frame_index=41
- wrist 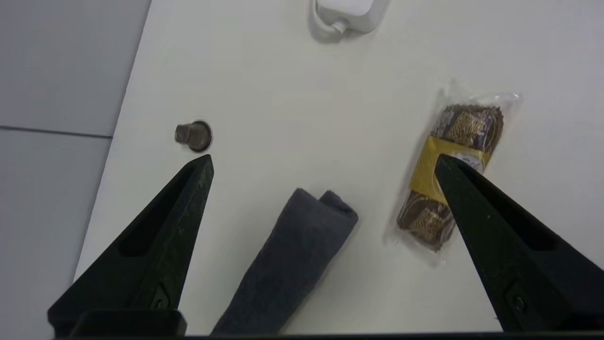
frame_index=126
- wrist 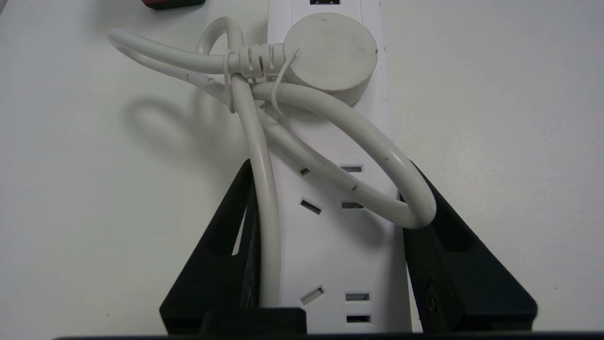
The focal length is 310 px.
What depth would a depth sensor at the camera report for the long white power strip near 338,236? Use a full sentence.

The camera is separated from the long white power strip near 338,236 by 144 millimetres.

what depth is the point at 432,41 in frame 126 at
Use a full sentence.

Measured from the camera, the point at 432,41 in frame 126 is 177 millimetres away.

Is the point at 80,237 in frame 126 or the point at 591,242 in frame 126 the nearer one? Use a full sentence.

For the point at 80,237 in frame 126 versus the point at 591,242 in frame 126, closer to the camera is the point at 591,242 in frame 126.

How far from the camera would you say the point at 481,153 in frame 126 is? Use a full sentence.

The point at 481,153 in frame 126 appears at a camera distance of 154 millimetres.

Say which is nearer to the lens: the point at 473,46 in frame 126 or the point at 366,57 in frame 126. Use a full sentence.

Of the point at 473,46 in frame 126 and the point at 366,57 in frame 126, the one in front from the camera's view is the point at 366,57 in frame 126.

